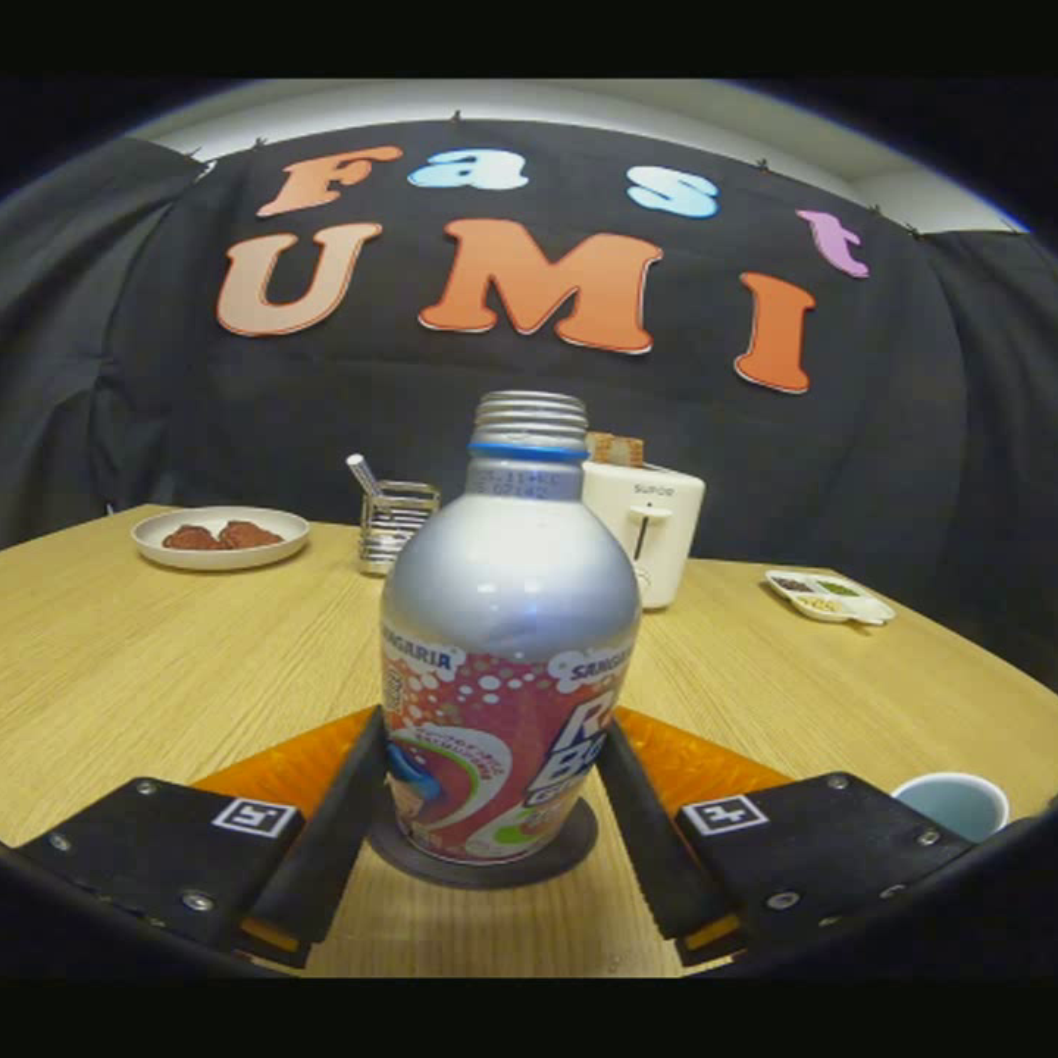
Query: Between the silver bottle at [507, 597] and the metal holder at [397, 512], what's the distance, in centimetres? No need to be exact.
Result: 38 cm
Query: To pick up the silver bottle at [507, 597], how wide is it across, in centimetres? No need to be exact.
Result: 6 cm
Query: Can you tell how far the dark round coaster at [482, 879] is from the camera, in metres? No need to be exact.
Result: 0.13 m
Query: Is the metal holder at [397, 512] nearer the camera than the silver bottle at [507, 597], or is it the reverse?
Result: the silver bottle
